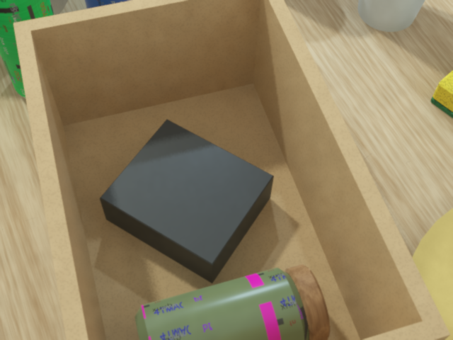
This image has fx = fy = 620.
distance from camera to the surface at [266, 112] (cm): 55.7
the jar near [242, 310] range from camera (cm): 39.9
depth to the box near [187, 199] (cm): 46.9
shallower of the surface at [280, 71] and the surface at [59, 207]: surface at [59, 207]
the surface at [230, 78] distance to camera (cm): 56.3
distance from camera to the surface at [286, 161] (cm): 53.1
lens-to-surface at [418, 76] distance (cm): 59.1
